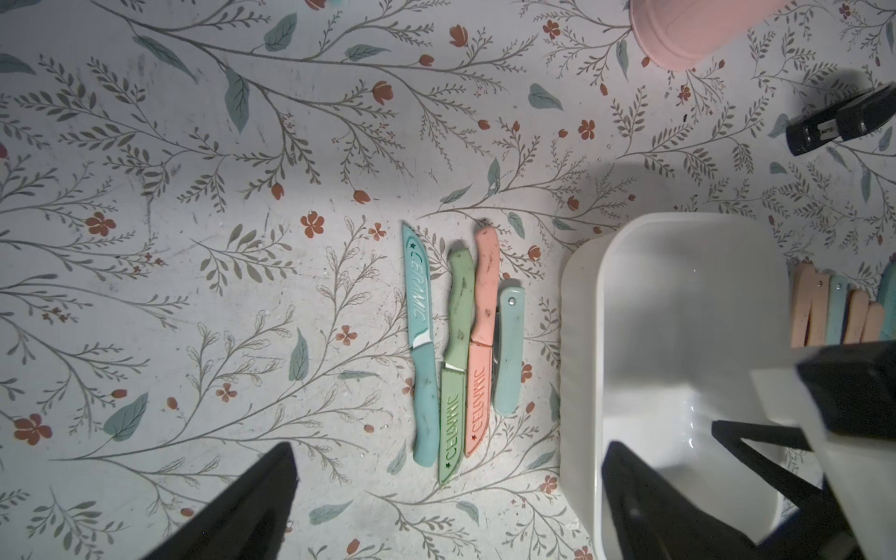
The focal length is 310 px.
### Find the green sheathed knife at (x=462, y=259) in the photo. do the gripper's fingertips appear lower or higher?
lower

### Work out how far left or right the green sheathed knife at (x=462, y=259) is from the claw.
11 mm to the right

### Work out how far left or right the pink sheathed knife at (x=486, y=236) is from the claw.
30 mm to the right

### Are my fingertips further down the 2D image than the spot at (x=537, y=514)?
no

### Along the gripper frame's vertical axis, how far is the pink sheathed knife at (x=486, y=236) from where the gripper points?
7 mm up

